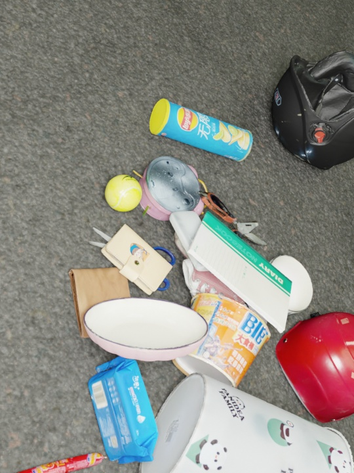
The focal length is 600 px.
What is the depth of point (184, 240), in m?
1.040
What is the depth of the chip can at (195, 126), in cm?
122.9
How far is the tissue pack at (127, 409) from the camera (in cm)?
90.5
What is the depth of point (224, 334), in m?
0.961
